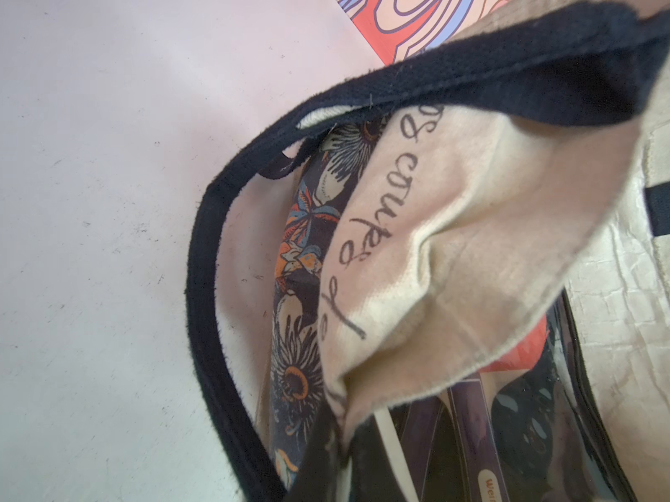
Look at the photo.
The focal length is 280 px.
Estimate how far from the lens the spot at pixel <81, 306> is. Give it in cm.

15.3cm

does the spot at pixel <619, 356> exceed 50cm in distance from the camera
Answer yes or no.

No

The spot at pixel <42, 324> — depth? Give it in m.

0.143m

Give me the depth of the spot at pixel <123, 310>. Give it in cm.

16.3cm

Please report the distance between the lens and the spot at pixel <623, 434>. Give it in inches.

7.5in

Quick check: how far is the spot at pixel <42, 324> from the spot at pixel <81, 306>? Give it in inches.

0.6in

